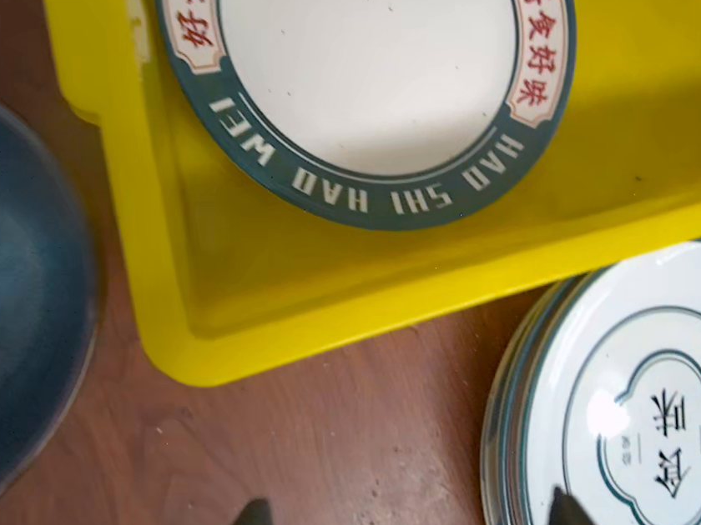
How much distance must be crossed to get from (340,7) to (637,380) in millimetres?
234

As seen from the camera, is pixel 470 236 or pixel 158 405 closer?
pixel 158 405

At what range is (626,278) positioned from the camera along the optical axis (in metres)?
0.276

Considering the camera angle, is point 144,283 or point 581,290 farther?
point 581,290

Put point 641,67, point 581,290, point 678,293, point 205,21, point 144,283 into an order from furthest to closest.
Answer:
point 641,67 > point 678,293 > point 581,290 > point 205,21 > point 144,283

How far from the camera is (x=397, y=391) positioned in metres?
0.282

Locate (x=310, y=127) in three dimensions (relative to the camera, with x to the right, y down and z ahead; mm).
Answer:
(-17, -58, 254)

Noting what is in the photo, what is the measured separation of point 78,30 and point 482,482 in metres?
0.243

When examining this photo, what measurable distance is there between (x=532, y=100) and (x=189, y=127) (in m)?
0.165

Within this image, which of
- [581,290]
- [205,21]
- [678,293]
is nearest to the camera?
[205,21]

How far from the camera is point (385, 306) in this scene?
178 mm

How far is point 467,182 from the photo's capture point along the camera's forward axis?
264 millimetres

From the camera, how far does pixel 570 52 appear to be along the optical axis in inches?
10.61

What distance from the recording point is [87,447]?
253 mm

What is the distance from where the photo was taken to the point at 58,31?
0.520ft

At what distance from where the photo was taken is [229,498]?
26.5 cm

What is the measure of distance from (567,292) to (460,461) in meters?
0.096

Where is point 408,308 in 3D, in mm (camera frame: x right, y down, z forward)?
(19, 13, 180)

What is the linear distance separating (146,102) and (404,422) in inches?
7.24

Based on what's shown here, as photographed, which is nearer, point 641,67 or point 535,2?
point 535,2

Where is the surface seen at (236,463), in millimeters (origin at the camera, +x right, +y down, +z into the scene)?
(-48, 81, 266)

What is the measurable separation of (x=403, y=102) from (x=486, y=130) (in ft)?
0.146

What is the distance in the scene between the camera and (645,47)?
1.025ft
